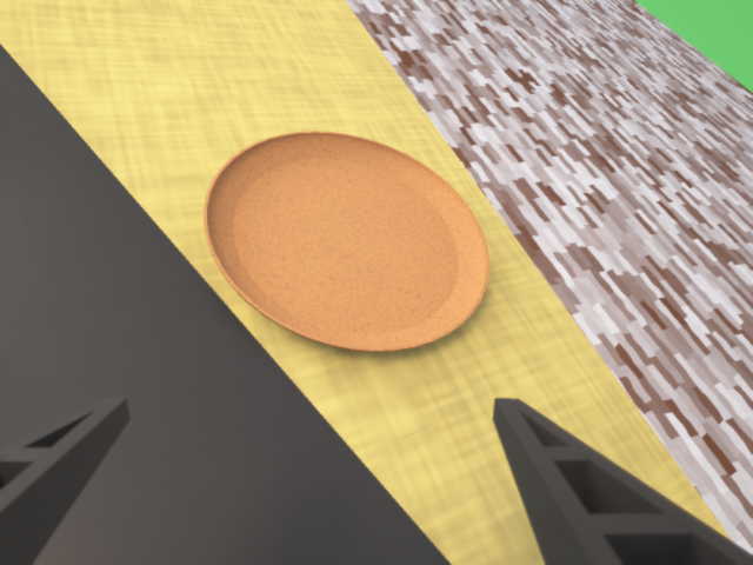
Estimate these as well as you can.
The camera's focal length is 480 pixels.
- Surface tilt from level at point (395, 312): 0 deg
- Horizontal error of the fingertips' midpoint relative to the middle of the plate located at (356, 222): 15cm
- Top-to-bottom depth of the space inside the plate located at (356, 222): 1cm
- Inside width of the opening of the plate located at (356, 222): 15cm
